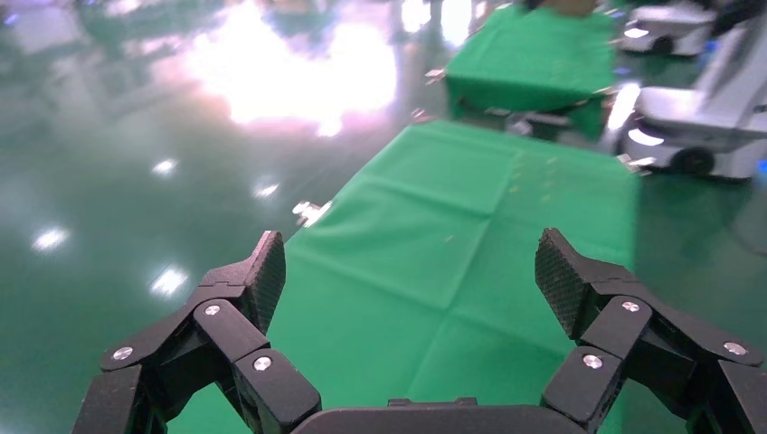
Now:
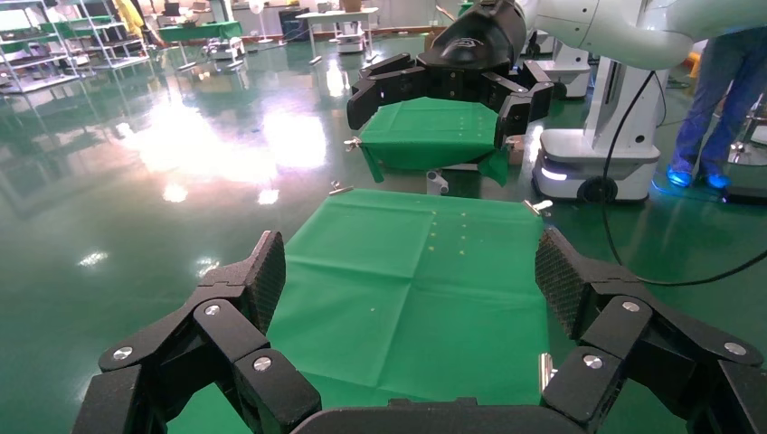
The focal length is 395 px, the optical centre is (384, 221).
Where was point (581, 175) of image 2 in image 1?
[677, 143]
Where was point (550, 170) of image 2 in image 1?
[641, 133]
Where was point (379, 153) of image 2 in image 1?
[463, 88]
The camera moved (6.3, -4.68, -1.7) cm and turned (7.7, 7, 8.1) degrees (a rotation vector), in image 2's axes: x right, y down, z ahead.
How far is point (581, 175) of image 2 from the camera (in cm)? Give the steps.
Match in image 1: (677, 143)
Lens distortion: small
Corrected for the turn = (677, 143) rotated by (-7.7, -7, -8.1) degrees = (594, 167)
Parallax in x = 594 - 581 = 13 px
Pixels from centre = 594 - 384 = 210 px
Depth = (focal length × move right - pixels from centre × move ahead) / parallax = (395 × 6.3 - 210 × (-1.7)) / 13 = (2488.5 - (-357)) / 13 = 2845.5 / 13 = 218.9 cm
